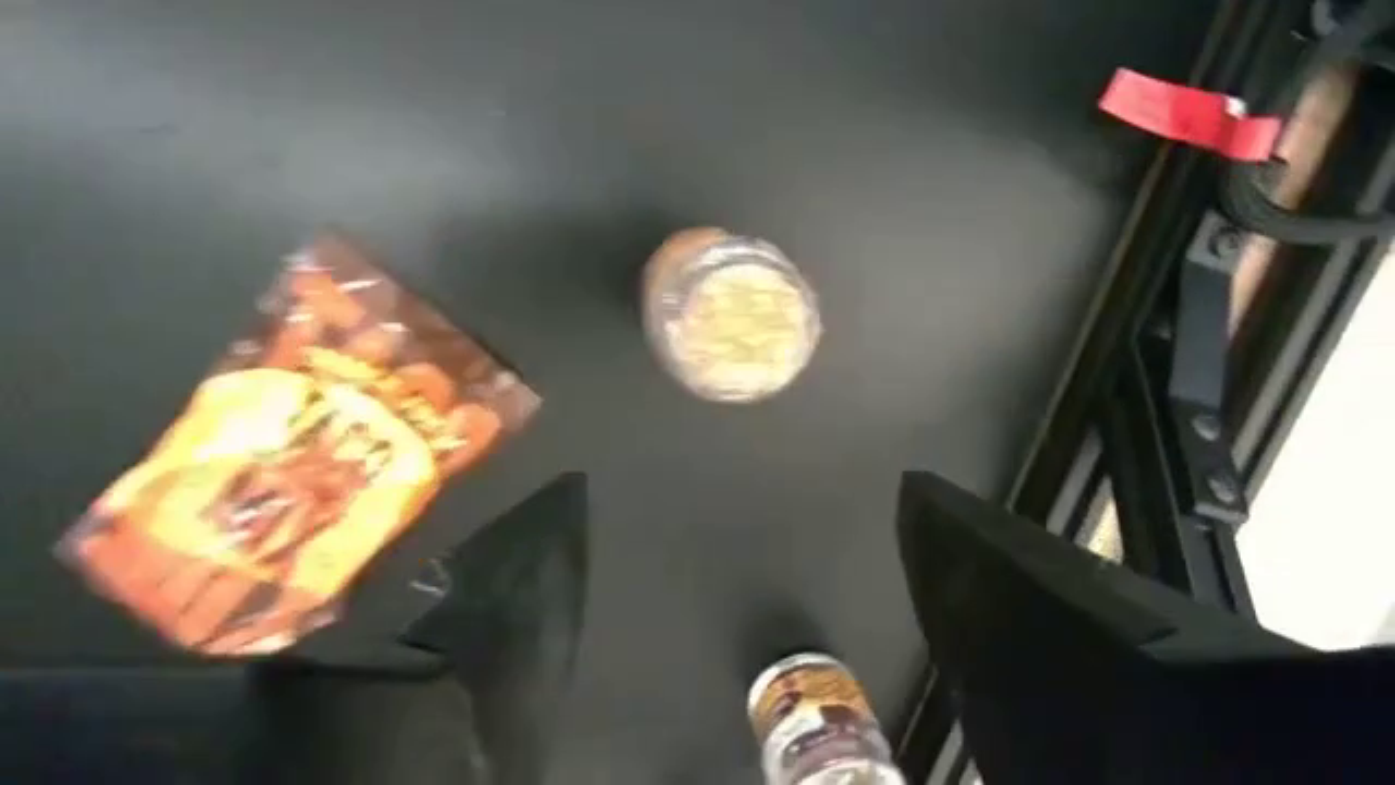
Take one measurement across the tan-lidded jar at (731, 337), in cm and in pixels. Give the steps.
True size ≈ 4.1 cm
Opposite edges: (731, 234), (731, 402)
Size in pixels = 402 − 234 = 168 px
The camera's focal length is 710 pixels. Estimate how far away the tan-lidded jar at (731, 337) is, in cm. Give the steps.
Distance = focal length × true size / size in pixels = 710 × 4.1 / 168 = 17.3 cm
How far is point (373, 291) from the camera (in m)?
0.21
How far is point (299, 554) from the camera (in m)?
0.22
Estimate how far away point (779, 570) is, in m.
0.26
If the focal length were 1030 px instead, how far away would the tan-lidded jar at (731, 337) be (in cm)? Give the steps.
Distance = focal length × true size / size in pixels = 1030 × 4.1 / 168 = 25.1 cm
